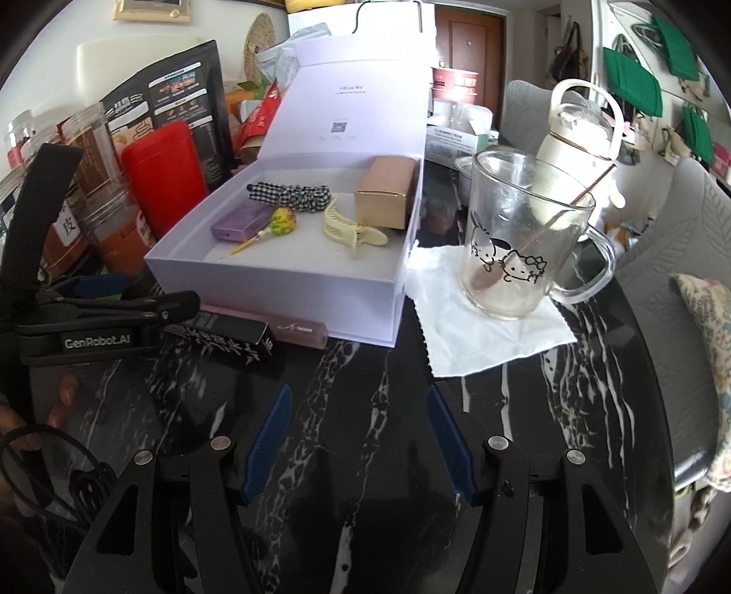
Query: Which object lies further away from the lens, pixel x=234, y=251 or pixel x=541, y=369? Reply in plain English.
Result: Checking pixel x=234, y=251 against pixel x=541, y=369, the farther from the camera turns out to be pixel x=234, y=251.
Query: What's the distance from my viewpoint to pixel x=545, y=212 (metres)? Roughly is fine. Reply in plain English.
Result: The estimated depth of pixel x=545, y=212 from the camera is 0.12 m.
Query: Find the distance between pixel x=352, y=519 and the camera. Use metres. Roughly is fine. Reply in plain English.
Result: Measured from the camera, pixel x=352, y=519 is 0.12 m away.
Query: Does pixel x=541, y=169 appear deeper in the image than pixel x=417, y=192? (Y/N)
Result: N
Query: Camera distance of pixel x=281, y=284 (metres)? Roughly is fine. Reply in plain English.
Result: The camera is separated from pixel x=281, y=284 by 0.17 m.
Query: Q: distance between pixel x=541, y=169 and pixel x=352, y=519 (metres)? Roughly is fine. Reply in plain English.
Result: A straight line from pixel x=541, y=169 to pixel x=352, y=519 would be 0.26 m long.
